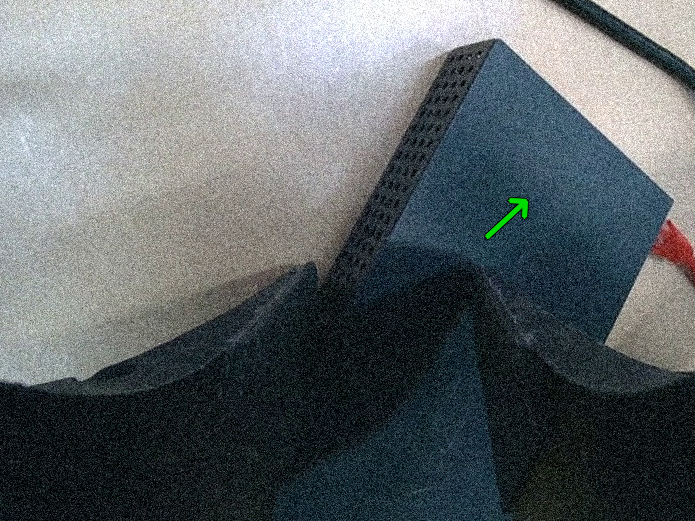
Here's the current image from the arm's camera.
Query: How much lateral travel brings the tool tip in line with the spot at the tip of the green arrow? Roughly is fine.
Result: 4 cm to the right.
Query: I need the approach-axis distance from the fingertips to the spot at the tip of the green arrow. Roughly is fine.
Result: 2 cm.
